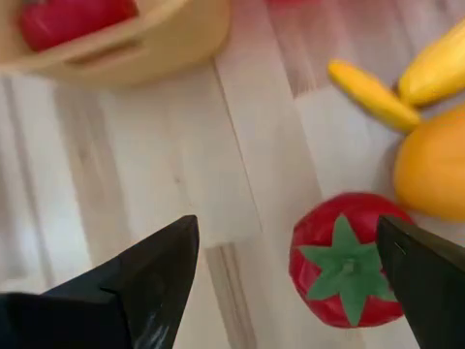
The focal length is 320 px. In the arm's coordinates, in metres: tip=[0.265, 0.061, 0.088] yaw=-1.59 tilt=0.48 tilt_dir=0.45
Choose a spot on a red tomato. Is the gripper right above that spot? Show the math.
Red tomato: pixel (350, 269)
Going straight down, the gripper lands at: (302, 220)
Gap right in the image ≈ 0.022 m
Gap up in the image ≈ -0.021 m
Image right, in the arm's axes = (cos(yaw), sin(yaw)) = (cos(-1.59), sin(-1.59)) = (-0.019, -1.000)
Image up, in the arm's axes = (-sin(yaw), cos(yaw)) = (1.000, -0.019)
Move = gap right × image right + gap up × image up = 0.022 × (-0.019, -1.000) + (-0.021) × (1.000, -0.019) = (-0.021, -0.022) m
Target = tip + move = (0.265, 0.061) + (-0.021, -0.022) = (0.244, 0.039) m
Length of the move = √((-0.021)² + (-0.022)²) = 0.030 m
Lined up (within 0.02 m)? 0.030 ≥ 0.02, so no
